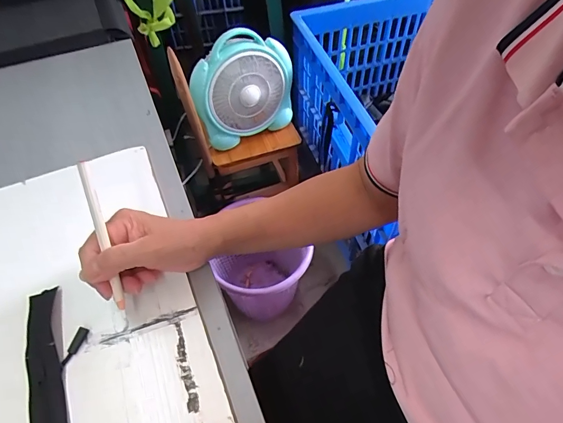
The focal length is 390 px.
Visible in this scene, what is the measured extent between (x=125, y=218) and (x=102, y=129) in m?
0.567

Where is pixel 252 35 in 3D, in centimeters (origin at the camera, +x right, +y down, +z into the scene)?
(-6.1, -37.0, 81.7)

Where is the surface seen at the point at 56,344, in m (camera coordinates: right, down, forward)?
(-0.206, 0.122, 0.356)

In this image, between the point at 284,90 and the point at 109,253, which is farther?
the point at 284,90

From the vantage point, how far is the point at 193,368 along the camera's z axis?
0.347m

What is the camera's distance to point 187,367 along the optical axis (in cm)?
34.8

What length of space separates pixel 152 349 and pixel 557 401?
30.9 cm

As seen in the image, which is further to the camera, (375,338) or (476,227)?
(375,338)

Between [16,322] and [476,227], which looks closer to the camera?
[476,227]

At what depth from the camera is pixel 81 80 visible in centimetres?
69.0

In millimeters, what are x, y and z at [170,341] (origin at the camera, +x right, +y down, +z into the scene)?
(-103, 121, 362)

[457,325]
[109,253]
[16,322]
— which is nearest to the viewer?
[457,325]

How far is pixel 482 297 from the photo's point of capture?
10.32 inches

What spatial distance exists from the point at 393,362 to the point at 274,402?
7.43 inches

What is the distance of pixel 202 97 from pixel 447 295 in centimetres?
70.4

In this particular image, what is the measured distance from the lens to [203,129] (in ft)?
2.830

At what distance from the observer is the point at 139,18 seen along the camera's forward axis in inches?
33.34

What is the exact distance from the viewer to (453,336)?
292mm

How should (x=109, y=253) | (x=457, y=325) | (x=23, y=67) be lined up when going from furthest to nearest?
(x=23, y=67) > (x=109, y=253) > (x=457, y=325)

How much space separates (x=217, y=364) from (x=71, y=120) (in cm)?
64.3

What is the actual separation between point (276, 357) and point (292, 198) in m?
0.225

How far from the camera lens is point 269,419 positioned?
0.491 metres

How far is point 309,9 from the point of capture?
95.0 centimetres
